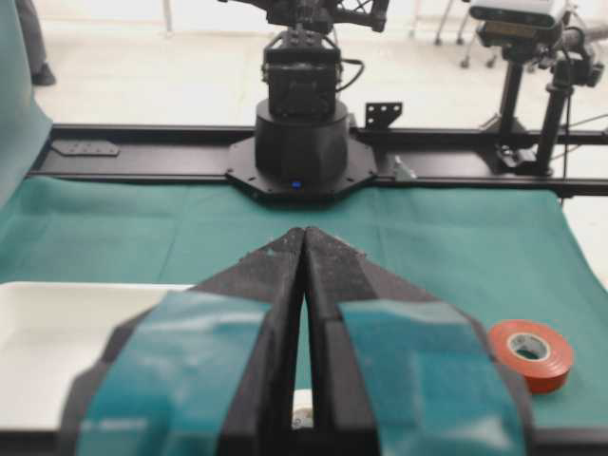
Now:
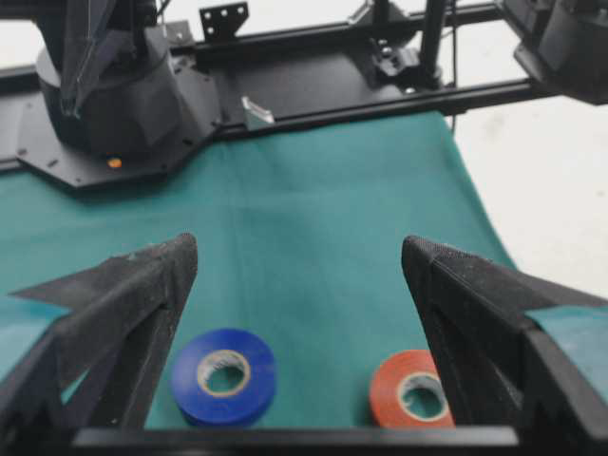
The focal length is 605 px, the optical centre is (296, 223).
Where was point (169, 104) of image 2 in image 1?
[342, 151]
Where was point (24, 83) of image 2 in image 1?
[227, 137]
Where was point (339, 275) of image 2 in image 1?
[462, 276]
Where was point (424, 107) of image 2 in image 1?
[537, 186]
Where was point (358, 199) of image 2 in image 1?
[480, 234]
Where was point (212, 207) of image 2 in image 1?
[364, 224]
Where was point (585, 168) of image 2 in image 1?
out of view
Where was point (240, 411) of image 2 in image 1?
hidden
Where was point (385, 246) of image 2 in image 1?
[500, 264]
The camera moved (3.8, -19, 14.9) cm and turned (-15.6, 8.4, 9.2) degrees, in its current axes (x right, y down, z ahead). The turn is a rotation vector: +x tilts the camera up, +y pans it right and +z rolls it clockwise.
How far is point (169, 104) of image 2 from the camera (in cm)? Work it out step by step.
In image 1: (342, 151)
Lens distortion: small
Without the rotation = (342, 151) rotated by (15.6, -8.4, -9.2) degrees = (226, -26)
Parallax in y = -26 − 104 = -130 px
Pixels from centre = -26 − 223 = -249 px
Depth = (focal length × move down − pixels from centre × move ahead) ÷ parallax = (605 × (-19) − (-249) × 14.9) ÷ (-130) = (-11495 − (-3710.1)) ÷ (-130) = -7784.9 ÷ (-130) = 59.9 cm
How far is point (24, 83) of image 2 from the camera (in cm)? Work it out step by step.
In image 1: (227, 137)
Lens distortion: small
Without the rotation = (227, 137) rotated by (15.6, -8.4, -9.2) degrees = (97, -26)
Parallax in y = -26 − 83 = -109 px
Pixels from centre = -26 − 223 = -249 px
Depth = (focal length × move down − pixels from centre × move ahead) ÷ parallax = (605 × (-19) − (-249) × 14.9) ÷ (-109) = (-11495 − (-3710.1)) ÷ (-109) = -7784.9 ÷ (-109) = 71.4 cm
